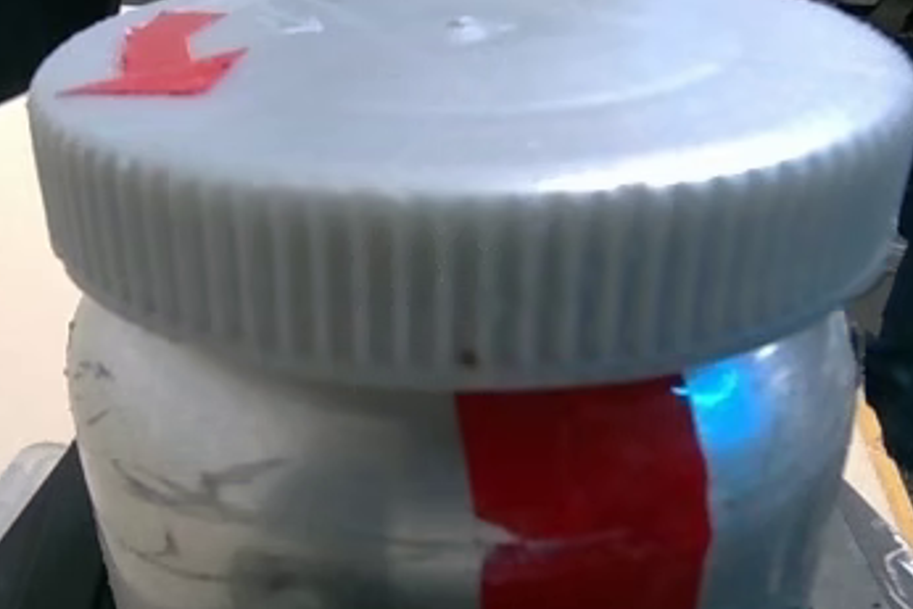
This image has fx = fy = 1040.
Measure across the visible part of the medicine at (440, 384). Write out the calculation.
Physical size ≈ 5.4 cm
Opposite edges: (73, 393), (854, 375)
Size in the image = √((854 − 73)² + (393 − 375)²) = 781 px
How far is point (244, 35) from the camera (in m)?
0.079
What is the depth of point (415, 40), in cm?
7.6
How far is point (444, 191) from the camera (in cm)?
5.5
